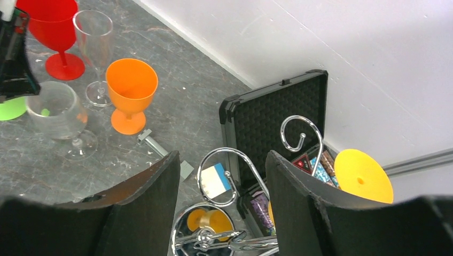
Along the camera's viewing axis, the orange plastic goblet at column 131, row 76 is 43.2 cm out.
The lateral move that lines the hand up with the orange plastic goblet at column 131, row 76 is 17.5 cm left.
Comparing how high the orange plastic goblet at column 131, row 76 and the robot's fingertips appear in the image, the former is higher.
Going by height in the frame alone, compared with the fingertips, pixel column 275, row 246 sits lower.
